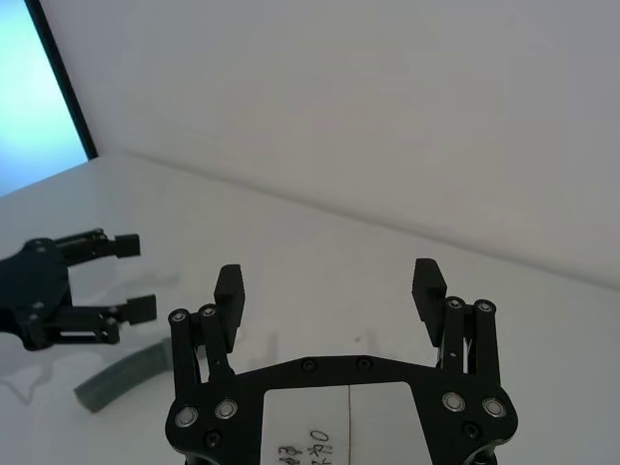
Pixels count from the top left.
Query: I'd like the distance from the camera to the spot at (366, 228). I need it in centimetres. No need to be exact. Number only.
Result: 54
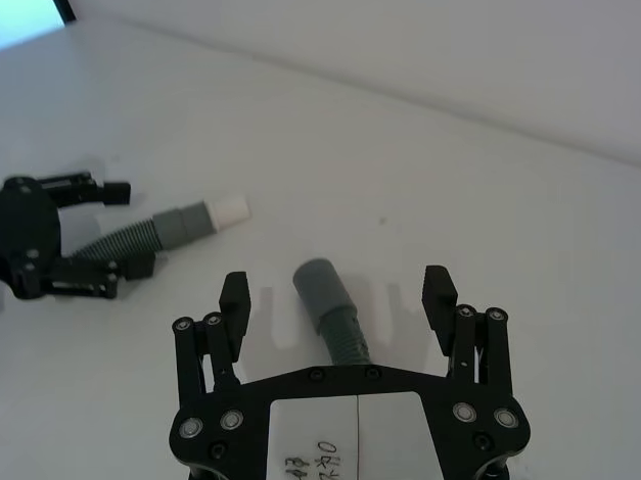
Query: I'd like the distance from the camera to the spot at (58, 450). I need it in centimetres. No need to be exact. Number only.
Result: 20
